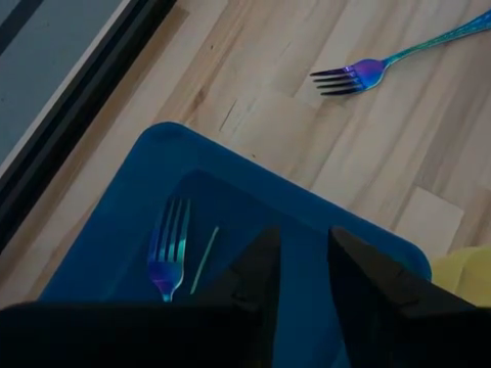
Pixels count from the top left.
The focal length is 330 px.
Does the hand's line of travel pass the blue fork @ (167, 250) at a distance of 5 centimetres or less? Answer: no
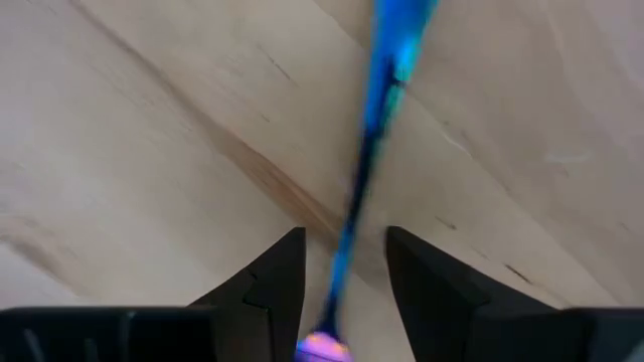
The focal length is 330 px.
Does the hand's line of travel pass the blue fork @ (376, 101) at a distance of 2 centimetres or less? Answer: no
